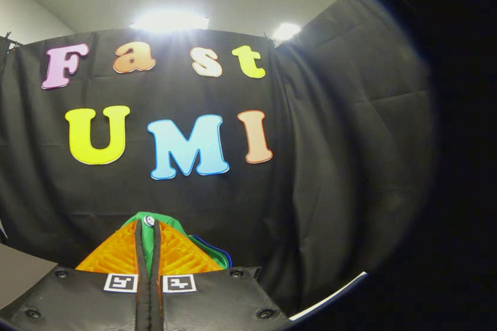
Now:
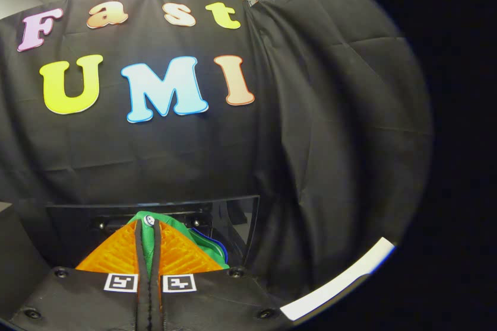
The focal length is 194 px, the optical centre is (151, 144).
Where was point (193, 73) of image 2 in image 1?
[217, 134]
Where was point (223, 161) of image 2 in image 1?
[237, 214]
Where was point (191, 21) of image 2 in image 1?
[218, 71]
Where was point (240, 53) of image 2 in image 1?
[262, 106]
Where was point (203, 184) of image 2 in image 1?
[216, 235]
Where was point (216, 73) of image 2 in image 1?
[238, 131]
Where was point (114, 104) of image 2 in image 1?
[140, 159]
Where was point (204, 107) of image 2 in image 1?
[225, 168]
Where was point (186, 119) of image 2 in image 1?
[207, 179]
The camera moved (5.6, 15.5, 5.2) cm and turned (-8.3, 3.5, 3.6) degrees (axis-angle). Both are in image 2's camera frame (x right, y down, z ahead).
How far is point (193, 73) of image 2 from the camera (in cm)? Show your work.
Match in image 1: (217, 134)
Lens distortion: too large to triangulate
Depth by eye ≈ 81.5 cm
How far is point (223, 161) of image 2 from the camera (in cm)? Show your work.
Match in image 1: (237, 214)
Lens distortion: too large to triangulate
Depth by eye ≈ 85.2 cm
